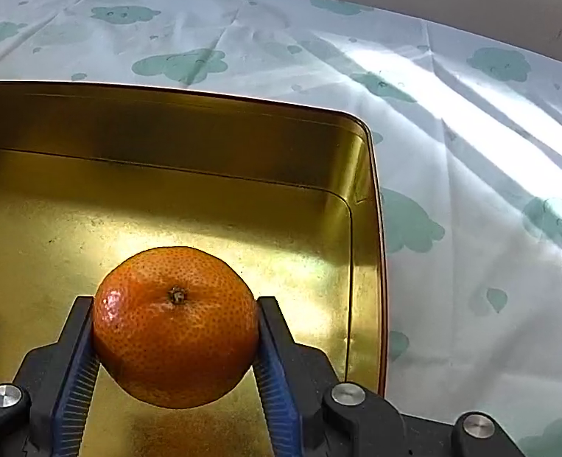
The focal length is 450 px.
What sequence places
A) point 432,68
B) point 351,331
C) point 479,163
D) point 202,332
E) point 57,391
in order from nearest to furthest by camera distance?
1. point 57,391
2. point 202,332
3. point 351,331
4. point 479,163
5. point 432,68

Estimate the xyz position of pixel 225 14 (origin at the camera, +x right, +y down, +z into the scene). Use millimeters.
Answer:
(-42, -185, 360)

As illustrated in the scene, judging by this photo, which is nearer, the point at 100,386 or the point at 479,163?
the point at 100,386

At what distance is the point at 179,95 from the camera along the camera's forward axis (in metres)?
0.192

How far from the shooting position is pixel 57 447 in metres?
0.065

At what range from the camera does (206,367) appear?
0.096 meters

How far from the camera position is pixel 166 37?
1.075 feet

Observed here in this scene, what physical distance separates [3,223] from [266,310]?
15.5cm

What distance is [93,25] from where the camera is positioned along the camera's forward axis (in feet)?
1.119

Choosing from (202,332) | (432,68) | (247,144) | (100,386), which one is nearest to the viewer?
(202,332)

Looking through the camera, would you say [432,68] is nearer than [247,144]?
No

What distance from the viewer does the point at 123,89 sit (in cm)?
19.2

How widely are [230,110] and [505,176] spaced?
0.569 feet

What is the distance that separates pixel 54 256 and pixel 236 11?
280 millimetres

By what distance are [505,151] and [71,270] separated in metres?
0.265

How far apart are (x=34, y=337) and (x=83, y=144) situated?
0.355ft

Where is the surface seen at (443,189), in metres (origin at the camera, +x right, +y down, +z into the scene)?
(0.091, -0.020, 0.241)

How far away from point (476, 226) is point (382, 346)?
0.133 meters

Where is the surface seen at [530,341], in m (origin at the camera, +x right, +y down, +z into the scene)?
(0.117, 0.052, 0.182)

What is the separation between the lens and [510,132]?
0.286 meters

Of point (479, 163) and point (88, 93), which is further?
point (479, 163)

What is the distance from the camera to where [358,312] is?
169 mm

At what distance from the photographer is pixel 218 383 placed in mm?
100
